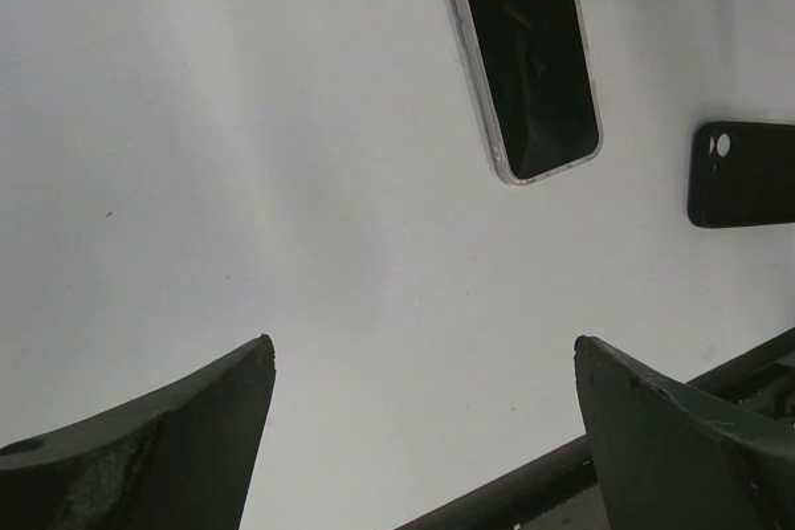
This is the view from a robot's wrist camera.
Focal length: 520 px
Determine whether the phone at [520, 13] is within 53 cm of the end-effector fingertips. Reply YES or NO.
YES.
